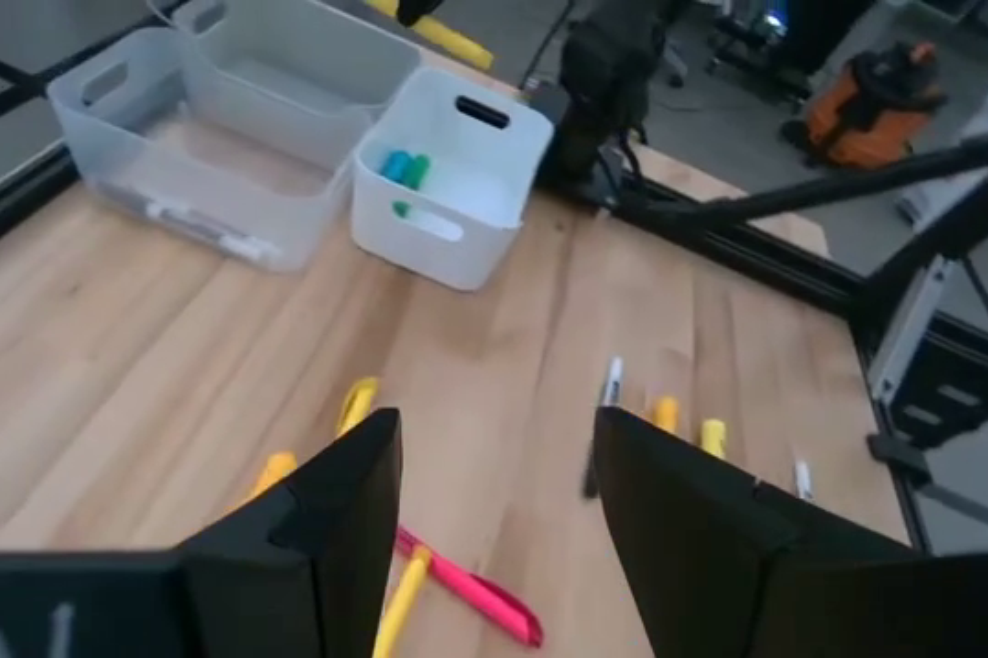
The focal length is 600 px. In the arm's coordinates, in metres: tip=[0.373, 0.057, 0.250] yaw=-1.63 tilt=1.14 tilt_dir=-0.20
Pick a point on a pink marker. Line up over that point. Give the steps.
Pink marker: at (472, 591)
Where the gripper would land: below the picture
Offset right in the picture ≈ 0.076 m
Offset up in the picture ≈ 0.068 m
Picture right, in the arm's axes = (cos(yaw), sin(yaw)) = (cos(-1.63), sin(-1.63)) = (-0.059, -0.998)
Picture up, in the arm's axes = (-sin(yaw), cos(yaw)) = (0.998, -0.059)
Move = offset right · picture right + offset up · picture up = 0.076 · (-0.059, -0.998) + 0.068 · (0.998, -0.059) = (0.063, -0.080) m
Target = tip + move = (0.373, 0.057) + (0.063, -0.080) = (0.436, -0.023) m
Length of the move = √(0.063² + (-0.080)²) = 0.102 m
Lined up before moving (within 0.02 m)? 0.102 ≥ 0.02, so no
